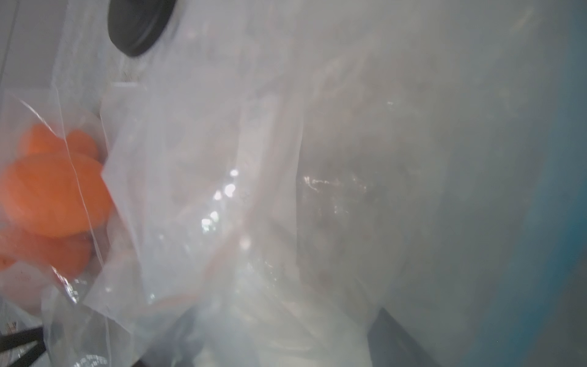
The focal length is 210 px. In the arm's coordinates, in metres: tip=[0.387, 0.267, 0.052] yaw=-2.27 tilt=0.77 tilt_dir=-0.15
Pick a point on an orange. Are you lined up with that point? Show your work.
Orange: at (56, 200)
Spot straight below the gripper: (316, 287)
Offset right in the picture ~ -0.220 m
Offset up in the picture ~ 0.055 m
Picture right, in the arm's axes = (cos(yaw), sin(yaw)) = (cos(-2.27), sin(-2.27)) = (-0.644, -0.765)
Picture up, in the arm's axes = (-sin(yaw), cos(yaw)) = (0.765, -0.644)
Move = offset right * picture right + offset up * picture up = -0.220 * (-0.644, -0.765) + 0.055 * (0.765, -0.644) = (0.184, 0.133) m
Target = tip + move = (0.387, 0.267) + (0.184, 0.133) = (0.571, 0.400) m
Length of the move = sqrt(0.184**2 + 0.133**2) = 0.227 m
Lined up (within 0.02 m)? 0.227 >= 0.02, so no
